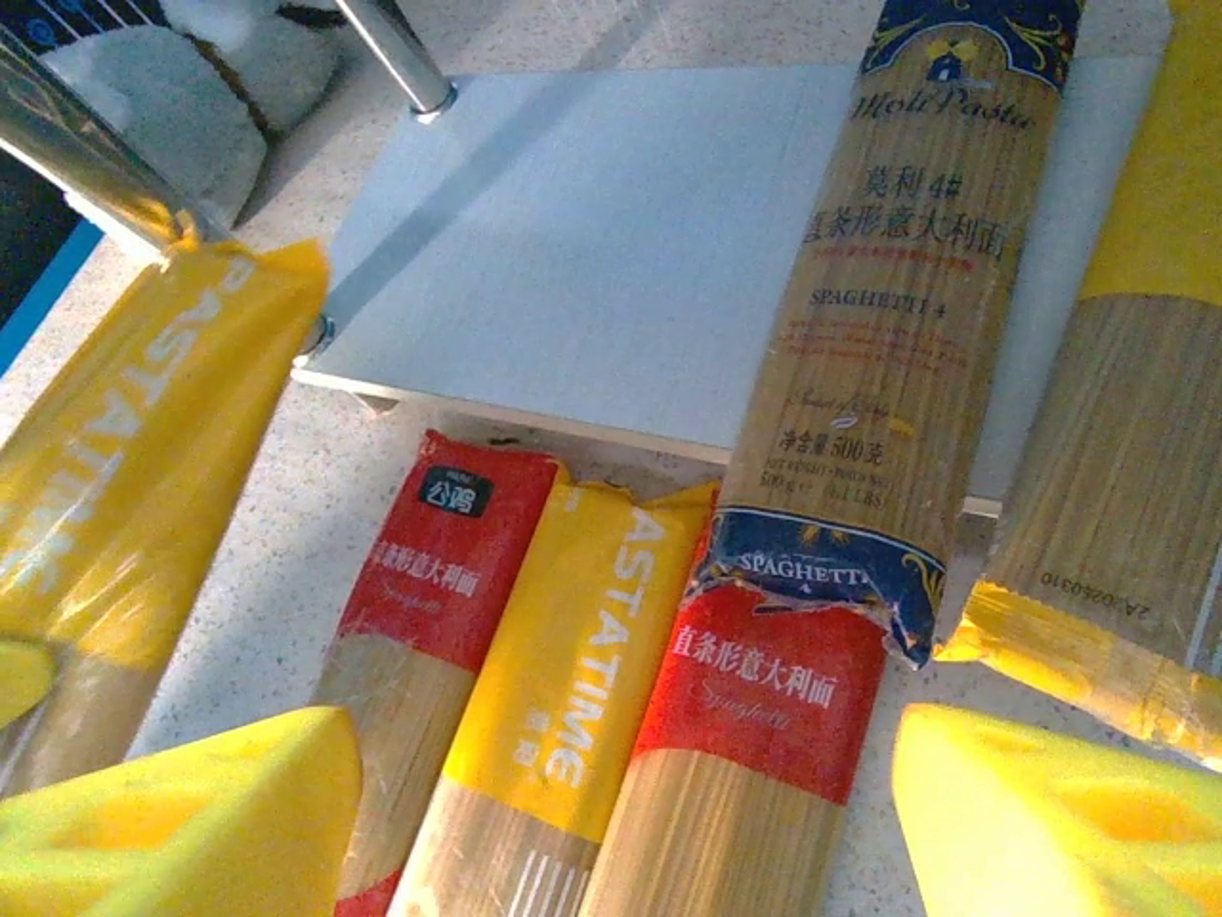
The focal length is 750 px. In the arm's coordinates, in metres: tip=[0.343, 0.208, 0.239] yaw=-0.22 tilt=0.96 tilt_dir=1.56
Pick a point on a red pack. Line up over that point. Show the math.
Red pack: at (764, 746)
Going straight down, the gripper lands at: (791, 803)
Offset right in the picture ≈ -0.008 m
Offset up in the picture ≈ 0.020 m
Picture right, in the arm's axes = (cos(yaw), sin(yaw)) = (cos(-0.22), sin(-0.22)) = (0.976, -0.218)
Picture up, in the arm's axes = (-sin(yaw), cos(yaw)) = (0.218, 0.976)
Move = offset right × picture right + offset up × picture up = -0.008 × (0.976, -0.218) + 0.020 × (0.218, 0.976) = (-0.003, 0.021) m
Goal = tip + move = (0.343, 0.208) + (-0.003, 0.021) = (0.340, 0.229) m
Length of the move = √((-0.003)² + 0.021²) = 0.021 m
Lined up to begin with (within 0.02 m)? 0.021 ≥ 0.02, so no
